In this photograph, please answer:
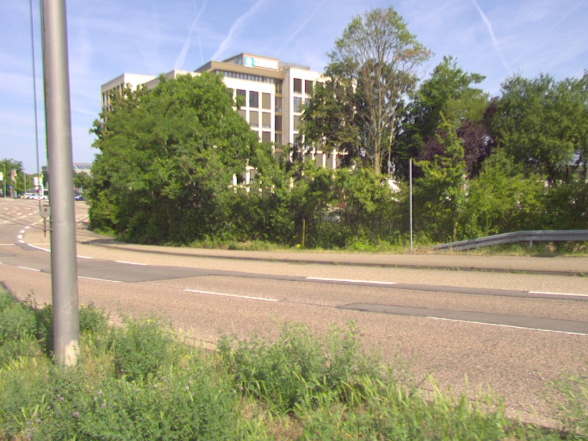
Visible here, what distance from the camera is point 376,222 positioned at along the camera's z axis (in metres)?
25.7

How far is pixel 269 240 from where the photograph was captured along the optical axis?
27166 mm

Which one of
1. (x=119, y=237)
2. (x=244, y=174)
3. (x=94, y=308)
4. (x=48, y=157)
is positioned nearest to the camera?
(x=48, y=157)

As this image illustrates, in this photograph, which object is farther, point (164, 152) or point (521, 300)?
point (164, 152)

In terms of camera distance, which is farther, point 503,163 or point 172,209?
point 172,209

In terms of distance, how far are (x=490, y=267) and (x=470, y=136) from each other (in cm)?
1931

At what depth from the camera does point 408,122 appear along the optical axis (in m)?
47.7

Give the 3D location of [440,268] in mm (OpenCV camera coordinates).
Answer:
(4205, 1326, 15101)

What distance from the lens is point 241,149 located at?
41.4 metres

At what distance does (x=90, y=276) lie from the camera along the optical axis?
16646 mm

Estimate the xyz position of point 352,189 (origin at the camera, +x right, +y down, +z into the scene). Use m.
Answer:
(2.62, -1.30, 23.38)

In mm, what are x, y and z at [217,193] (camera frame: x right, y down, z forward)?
(-4173, -1454, 29240)

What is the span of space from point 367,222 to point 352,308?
60.3ft

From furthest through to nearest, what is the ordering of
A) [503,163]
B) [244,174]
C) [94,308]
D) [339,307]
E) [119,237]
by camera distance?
[119,237] → [244,174] → [503,163] → [94,308] → [339,307]

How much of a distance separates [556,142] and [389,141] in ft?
52.3

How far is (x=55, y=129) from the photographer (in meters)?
4.52

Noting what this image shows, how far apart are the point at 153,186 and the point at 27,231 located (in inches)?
1045

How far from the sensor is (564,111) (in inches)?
1103

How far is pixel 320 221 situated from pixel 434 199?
8.77 metres

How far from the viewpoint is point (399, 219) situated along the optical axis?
85.4 feet

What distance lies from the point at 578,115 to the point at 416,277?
2031cm

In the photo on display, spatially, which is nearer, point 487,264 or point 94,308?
point 94,308

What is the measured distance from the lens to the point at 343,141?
40961 mm
